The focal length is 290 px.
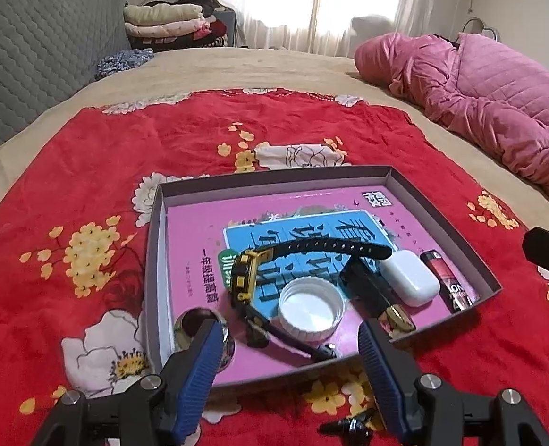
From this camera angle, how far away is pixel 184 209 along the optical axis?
309 millimetres

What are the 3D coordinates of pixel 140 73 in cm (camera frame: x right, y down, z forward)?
(-51.0, -57.5, 91.5)

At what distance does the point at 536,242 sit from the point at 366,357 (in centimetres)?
10.9

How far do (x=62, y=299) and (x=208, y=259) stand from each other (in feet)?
0.487

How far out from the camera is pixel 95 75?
98.4 centimetres

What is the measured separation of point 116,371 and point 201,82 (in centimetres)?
79.8

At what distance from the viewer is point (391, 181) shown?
0.369 meters

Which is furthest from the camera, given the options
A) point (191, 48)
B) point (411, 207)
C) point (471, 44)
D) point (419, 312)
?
point (191, 48)

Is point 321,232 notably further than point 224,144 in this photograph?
No

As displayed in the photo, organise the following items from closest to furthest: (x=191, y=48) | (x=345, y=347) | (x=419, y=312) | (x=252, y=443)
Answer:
(x=252, y=443), (x=345, y=347), (x=419, y=312), (x=191, y=48)

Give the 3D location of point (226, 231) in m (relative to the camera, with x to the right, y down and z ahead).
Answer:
(-0.048, 0.008, 0.288)

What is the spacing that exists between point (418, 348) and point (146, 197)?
323 millimetres

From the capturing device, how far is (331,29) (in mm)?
2311

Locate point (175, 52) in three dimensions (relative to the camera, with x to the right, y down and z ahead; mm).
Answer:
(-558, -955, 1347)

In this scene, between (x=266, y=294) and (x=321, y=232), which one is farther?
(x=321, y=232)

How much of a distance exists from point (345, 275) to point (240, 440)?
0.514 feet

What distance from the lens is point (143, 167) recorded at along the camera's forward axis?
36.2cm

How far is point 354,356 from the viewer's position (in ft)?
0.533

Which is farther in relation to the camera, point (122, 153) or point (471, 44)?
point (471, 44)

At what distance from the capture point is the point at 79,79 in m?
0.859

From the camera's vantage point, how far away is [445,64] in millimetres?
764

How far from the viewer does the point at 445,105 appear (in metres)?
0.706

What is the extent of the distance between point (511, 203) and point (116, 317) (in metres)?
0.649
